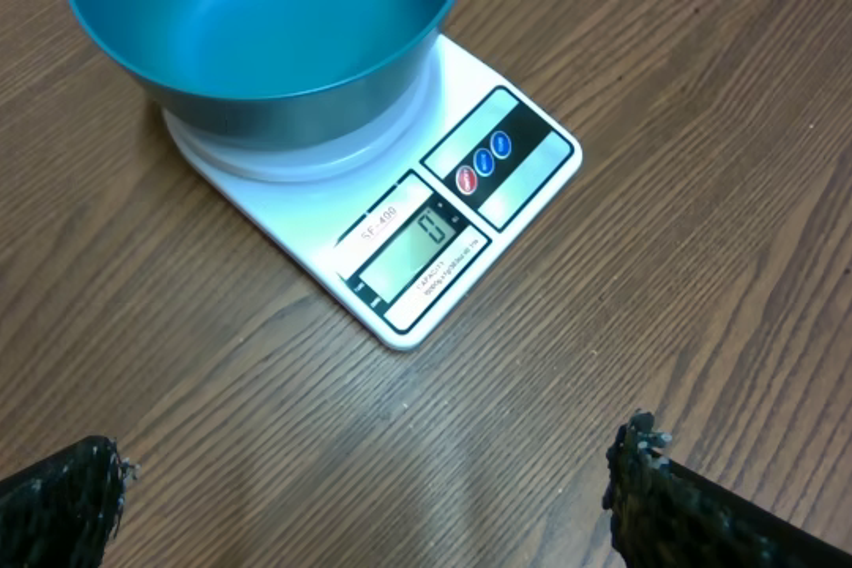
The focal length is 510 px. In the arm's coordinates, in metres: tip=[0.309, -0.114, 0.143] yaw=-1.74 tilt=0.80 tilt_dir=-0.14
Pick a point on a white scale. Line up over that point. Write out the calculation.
White scale: at (395, 205)
Where the gripper would land: (376, 467)
Gap right in the picture ≈ 0.009 m
Gap up in the picture ≈ 0.124 m
Picture right, in the arm's axes = (cos(yaw), sin(yaw)) = (cos(-1.74), sin(-1.74)) = (-0.168, -0.986)
Picture up, in the arm's axes = (-sin(yaw), cos(yaw)) = (0.986, -0.168)
Move = gap right × picture right + gap up × picture up = 0.009 × (-0.168, -0.986) + 0.124 × (0.986, -0.168) = (0.121, -0.030) m
Goal = tip + move = (0.309, -0.114) + (0.121, -0.030) = (0.430, -0.144) m
Length of the move = √(0.121² + (-0.030)²) = 0.125 m
Lined up already (within 0.02 m)? 0.125 ≥ 0.02, so no
